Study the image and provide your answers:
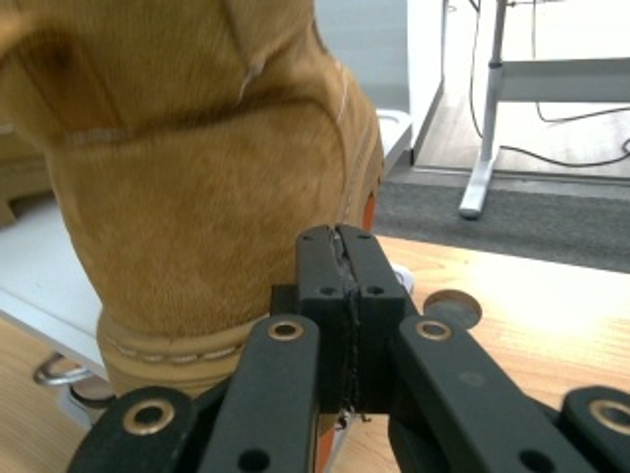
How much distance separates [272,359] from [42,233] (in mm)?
264

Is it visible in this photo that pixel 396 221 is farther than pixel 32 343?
Yes

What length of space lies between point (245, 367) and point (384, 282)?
0.035 meters

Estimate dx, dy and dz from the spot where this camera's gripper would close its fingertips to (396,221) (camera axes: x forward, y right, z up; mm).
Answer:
(1401, 280, 60)

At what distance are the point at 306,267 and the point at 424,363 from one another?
1.35 inches

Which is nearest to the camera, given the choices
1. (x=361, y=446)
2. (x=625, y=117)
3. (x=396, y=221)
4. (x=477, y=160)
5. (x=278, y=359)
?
(x=278, y=359)

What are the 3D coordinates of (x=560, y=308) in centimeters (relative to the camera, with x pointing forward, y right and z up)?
(37.4, 21.0, -6.2)

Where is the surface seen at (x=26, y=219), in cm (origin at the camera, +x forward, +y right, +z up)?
(28.3, -19.8, 1.1)

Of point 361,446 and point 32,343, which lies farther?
point 32,343

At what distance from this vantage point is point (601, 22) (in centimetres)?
193.6

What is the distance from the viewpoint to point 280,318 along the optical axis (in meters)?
0.075

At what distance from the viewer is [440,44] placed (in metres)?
2.045

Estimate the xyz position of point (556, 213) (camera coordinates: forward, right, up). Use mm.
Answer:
(1422, 784, 74)

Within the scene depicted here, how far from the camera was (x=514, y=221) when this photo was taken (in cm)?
142.3

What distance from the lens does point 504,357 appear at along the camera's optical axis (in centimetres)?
34.4

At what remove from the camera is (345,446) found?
0.305 m

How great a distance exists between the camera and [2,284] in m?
0.229

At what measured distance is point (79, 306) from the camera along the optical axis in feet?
0.672

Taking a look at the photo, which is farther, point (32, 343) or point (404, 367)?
point (32, 343)

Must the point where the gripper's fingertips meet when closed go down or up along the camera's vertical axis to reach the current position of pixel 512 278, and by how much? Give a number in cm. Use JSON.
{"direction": "down", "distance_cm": 3.1}

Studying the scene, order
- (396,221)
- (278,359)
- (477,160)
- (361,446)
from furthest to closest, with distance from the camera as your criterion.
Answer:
(477,160) > (396,221) > (361,446) > (278,359)

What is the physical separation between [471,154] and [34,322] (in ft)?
5.883

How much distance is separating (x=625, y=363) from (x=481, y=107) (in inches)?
74.95

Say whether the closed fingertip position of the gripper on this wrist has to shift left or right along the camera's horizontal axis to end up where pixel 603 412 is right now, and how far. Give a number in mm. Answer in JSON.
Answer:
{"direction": "right", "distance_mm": 34}

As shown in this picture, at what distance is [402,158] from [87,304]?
1.659 metres

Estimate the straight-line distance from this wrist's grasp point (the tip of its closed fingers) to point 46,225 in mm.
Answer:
243

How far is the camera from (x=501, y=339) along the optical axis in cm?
35.7
